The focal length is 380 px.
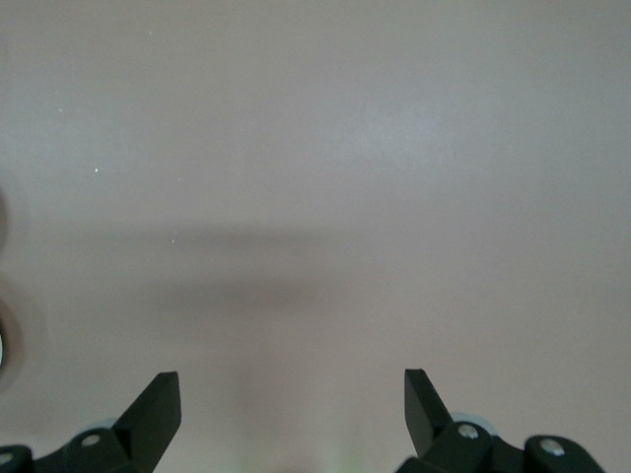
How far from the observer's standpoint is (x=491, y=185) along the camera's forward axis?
0.56 metres

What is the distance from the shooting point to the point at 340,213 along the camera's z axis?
57.9 cm

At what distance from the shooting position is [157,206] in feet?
1.94

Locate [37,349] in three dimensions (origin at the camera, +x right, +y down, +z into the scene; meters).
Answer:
(-0.477, 0.190, 0.643)

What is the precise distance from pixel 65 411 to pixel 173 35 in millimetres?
650

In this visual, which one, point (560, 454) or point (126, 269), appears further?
point (126, 269)

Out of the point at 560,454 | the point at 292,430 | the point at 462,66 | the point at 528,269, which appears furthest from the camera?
the point at 292,430

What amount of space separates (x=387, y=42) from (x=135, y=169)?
16.46 inches

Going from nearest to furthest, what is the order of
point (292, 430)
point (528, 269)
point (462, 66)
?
point (462, 66) < point (528, 269) < point (292, 430)

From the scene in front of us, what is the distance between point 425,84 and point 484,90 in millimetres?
84

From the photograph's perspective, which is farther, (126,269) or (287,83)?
(126,269)

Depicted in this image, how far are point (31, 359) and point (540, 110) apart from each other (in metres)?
0.90

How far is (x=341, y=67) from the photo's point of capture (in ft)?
1.78

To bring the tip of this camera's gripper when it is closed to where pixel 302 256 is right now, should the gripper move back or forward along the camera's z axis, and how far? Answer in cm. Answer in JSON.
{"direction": "forward", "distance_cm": 42.9}

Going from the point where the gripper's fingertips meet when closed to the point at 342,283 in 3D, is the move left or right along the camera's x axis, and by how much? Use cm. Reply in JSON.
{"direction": "right", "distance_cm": 4.9}

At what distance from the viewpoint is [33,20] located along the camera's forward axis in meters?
0.55

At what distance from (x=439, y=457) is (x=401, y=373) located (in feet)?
1.84

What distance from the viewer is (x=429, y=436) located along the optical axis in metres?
0.12

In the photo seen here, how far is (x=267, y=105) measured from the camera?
557 millimetres

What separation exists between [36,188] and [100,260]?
0.15 metres

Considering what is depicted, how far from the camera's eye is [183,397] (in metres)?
0.64

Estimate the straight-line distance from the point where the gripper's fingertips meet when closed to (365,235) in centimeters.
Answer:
43.2

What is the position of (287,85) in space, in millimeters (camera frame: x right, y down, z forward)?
(-44, -221, 551)

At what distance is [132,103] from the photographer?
56.6cm

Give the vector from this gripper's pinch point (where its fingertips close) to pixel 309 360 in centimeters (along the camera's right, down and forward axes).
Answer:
(-0.4, 14.0, 45.8)

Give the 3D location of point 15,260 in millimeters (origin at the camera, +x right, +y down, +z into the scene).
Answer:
(-494, 37, 616)

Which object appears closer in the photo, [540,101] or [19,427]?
[540,101]
